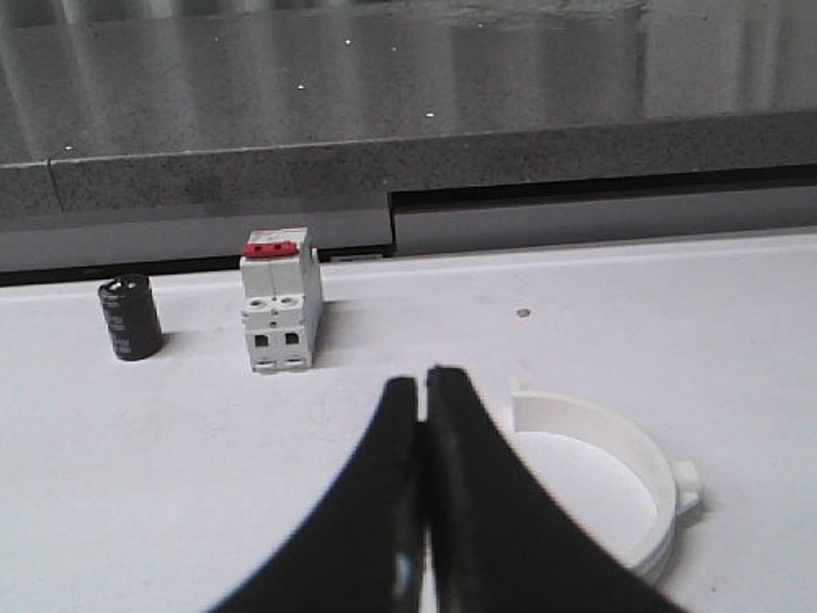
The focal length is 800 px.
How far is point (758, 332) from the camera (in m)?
0.476
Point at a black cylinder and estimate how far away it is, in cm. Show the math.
Position in the image: (126, 299)
Edge pixels: (120, 277), (143, 356)
Size in pixels = √((143 - 120)² + (356 - 277)²) = 82 px
Real size ≈ 5.1 cm
Distance = focal length · real size / size in pixels = 800 · 5.1 / 82 = 49.8 cm
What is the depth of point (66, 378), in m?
0.487
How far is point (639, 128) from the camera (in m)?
0.543
